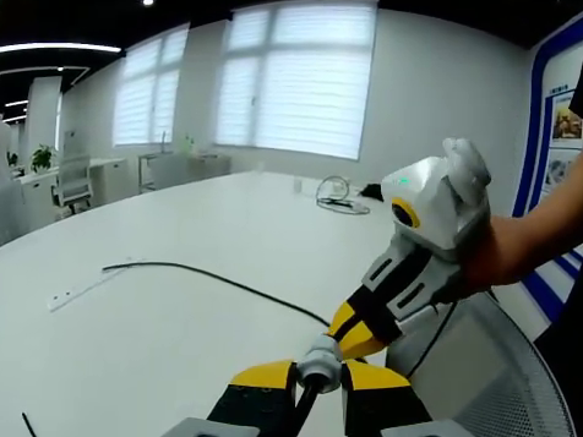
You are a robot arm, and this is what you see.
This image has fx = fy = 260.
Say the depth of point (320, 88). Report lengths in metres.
approx. 2.36 meters

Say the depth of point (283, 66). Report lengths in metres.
approx. 2.46 meters

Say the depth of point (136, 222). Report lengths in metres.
approx. 0.81 meters

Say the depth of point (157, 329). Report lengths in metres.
approx. 0.35 meters

